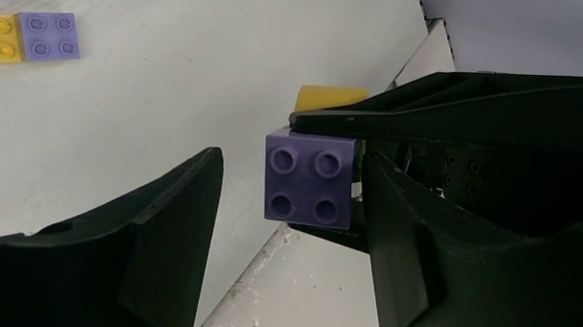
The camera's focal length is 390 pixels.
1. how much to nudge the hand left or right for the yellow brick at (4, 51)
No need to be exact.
0.19 m left
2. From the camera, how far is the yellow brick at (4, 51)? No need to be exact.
0.25 m
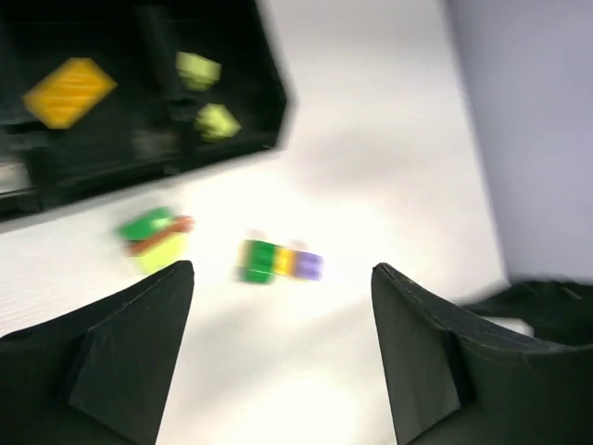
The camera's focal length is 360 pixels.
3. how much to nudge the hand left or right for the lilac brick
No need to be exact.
0.02 m right
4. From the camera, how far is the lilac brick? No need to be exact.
0.44 m
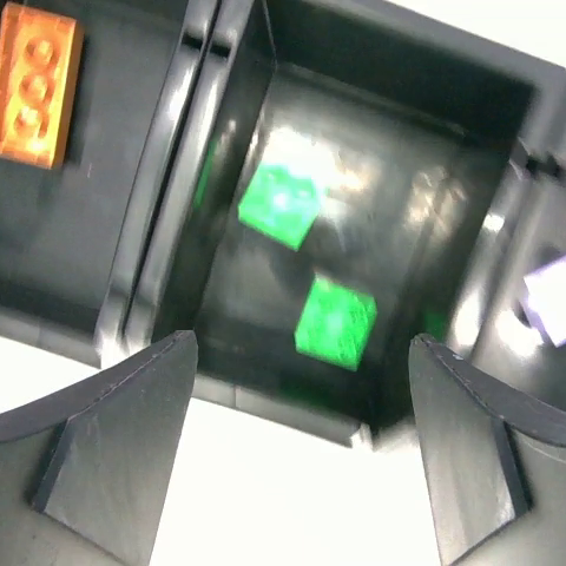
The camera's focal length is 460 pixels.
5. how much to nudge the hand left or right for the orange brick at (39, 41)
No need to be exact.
0.12 m left
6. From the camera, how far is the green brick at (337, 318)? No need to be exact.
0.22 m
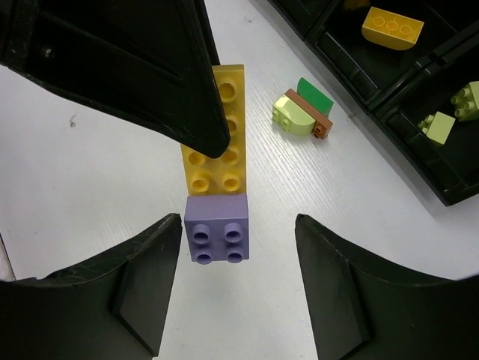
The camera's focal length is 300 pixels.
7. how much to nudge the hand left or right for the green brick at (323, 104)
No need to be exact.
0.09 m right
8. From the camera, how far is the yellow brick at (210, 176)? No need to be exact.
0.15 m
